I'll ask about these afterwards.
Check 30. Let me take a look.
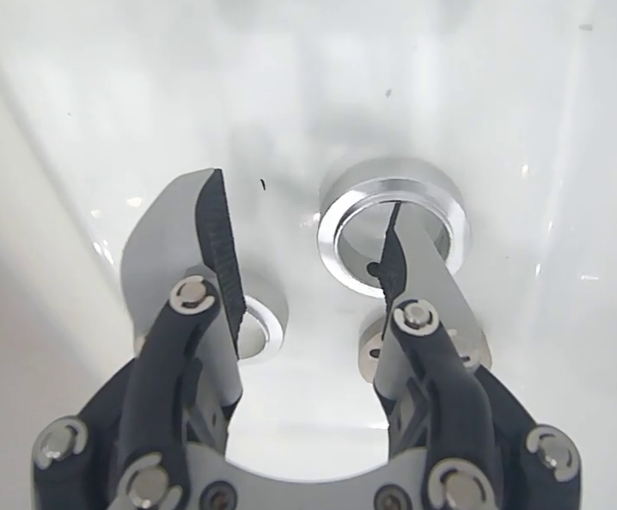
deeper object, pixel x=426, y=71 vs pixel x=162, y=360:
Pixel x=426, y=71.
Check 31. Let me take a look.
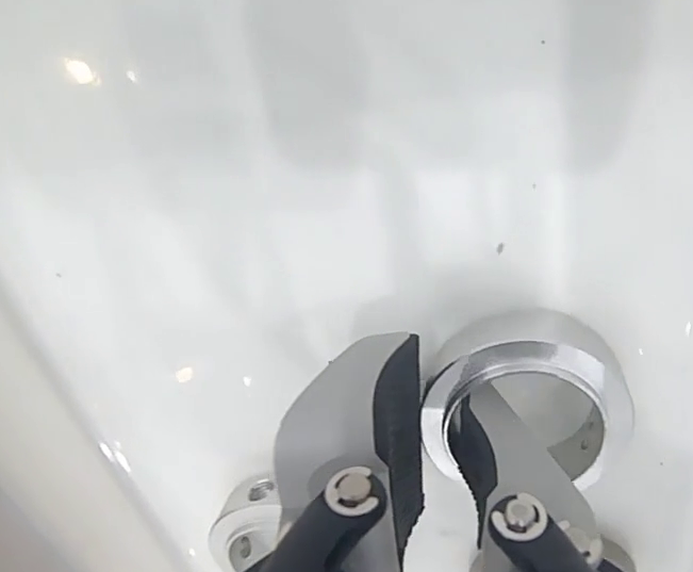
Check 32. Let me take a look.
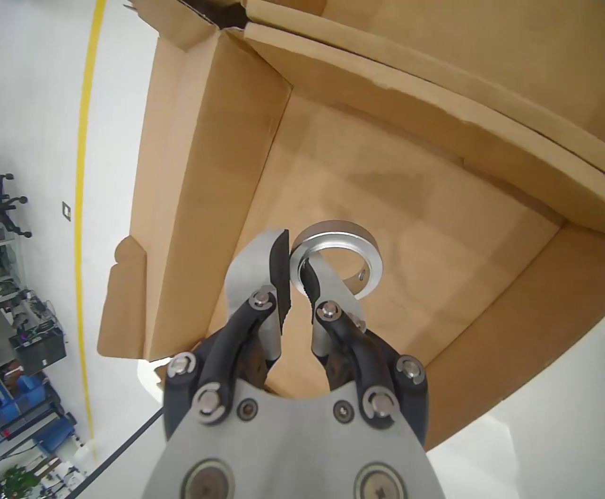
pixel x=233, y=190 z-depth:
188 mm.
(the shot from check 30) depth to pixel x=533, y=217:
140 mm.
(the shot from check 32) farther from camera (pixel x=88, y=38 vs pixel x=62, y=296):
Pixel x=62, y=296.
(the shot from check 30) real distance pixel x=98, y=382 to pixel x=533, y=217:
231 mm.
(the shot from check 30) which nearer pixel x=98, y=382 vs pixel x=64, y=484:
Pixel x=64, y=484.
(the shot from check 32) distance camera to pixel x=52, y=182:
1673 mm.
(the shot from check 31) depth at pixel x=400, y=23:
100 mm.
